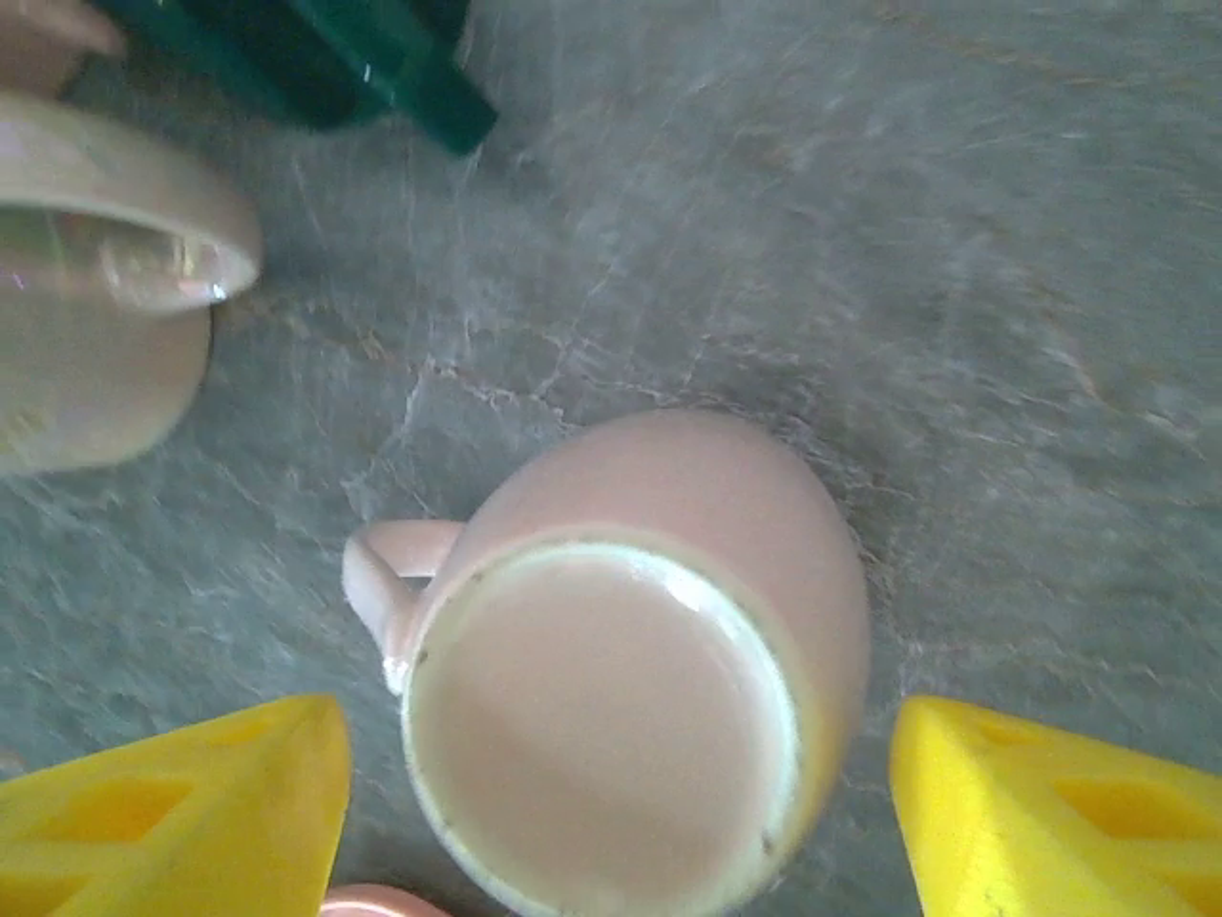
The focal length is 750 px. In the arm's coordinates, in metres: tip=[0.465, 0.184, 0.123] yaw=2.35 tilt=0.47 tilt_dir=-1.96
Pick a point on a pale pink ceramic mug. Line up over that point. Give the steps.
Pale pink ceramic mug: pixel (631, 650)
Spot straight below the gripper: (621, 733)
Error right in the picture: about 0.001 m
Error up in the picture: about 0.011 m
Picture right, in the arm's axes = (cos(yaw), sin(yaw)) = (cos(2.35), sin(2.35)) = (-0.703, 0.711)
Picture up, in the arm's axes = (-sin(yaw), cos(yaw)) = (-0.711, -0.703)
Move = error right * picture right + error up * picture up = 0.001 * (-0.703, 0.711) + 0.011 * (-0.711, -0.703) = (-0.009, -0.007) m
Target = tip + move = (0.465, 0.184) + (-0.009, -0.007) = (0.456, 0.177) m
Length of the move = sqrt((-0.009)^2 + (-0.007)^2) = 0.011 m
Lined up to begin with (within 0.02 m)? 0.011 < 0.02, so yes
